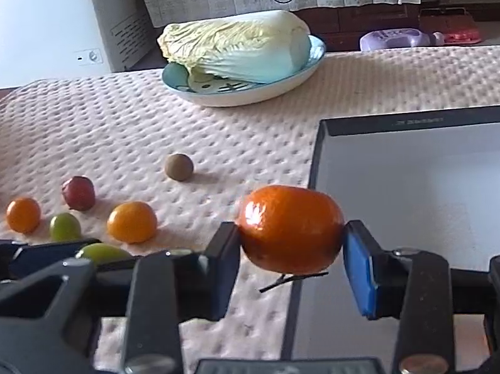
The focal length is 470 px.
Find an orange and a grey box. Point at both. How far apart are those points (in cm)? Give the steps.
Orange: at (289, 227), depth ≈ 13.1 cm
Grey box: at (460, 193), depth ≈ 32.4 cm
Gap across the image ≈ 12.8 cm
Depth gap = 32.4 - 13.1 = 19.3 cm
Total distance = sqrt(gap across the image^2 + depth gap^2) = sqrt(12.8^2 + 19.3^2) = 23.2 cm
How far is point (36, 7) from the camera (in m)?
1.81
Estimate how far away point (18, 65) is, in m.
1.98
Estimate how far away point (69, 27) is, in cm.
184.2
